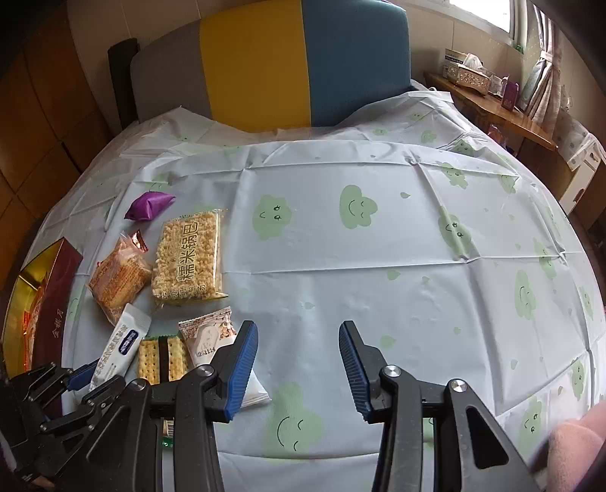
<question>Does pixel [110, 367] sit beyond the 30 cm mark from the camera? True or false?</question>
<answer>False</answer>
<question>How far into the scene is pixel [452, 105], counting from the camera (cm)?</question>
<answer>48.3 cm</answer>
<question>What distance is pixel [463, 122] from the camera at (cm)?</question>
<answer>41.0 cm</answer>
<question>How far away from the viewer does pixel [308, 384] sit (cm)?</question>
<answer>16.2 cm</answer>
